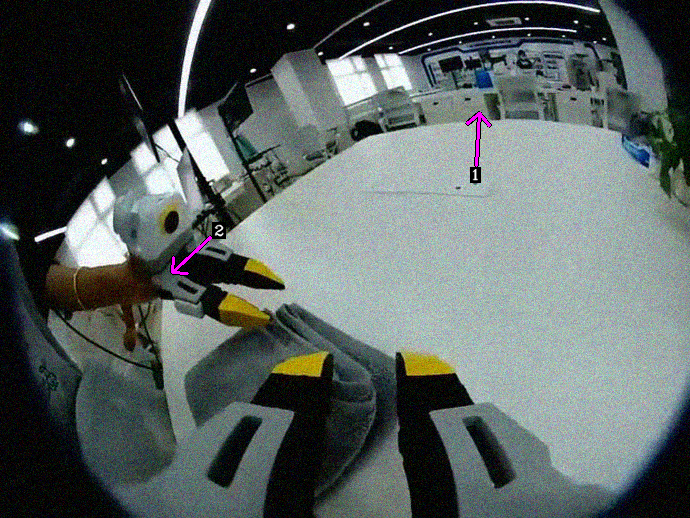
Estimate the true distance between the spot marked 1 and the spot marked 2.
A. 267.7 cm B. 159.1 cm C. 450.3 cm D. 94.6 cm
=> A.
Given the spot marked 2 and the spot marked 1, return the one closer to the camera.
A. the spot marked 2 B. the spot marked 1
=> A.
